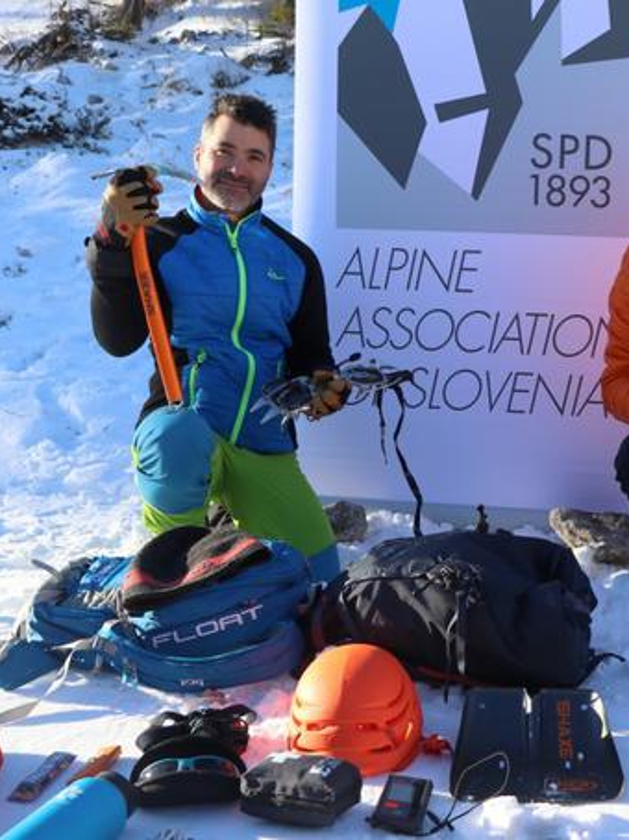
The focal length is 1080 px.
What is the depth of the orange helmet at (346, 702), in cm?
220.3
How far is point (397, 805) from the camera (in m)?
2.025
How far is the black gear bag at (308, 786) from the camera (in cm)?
201.8
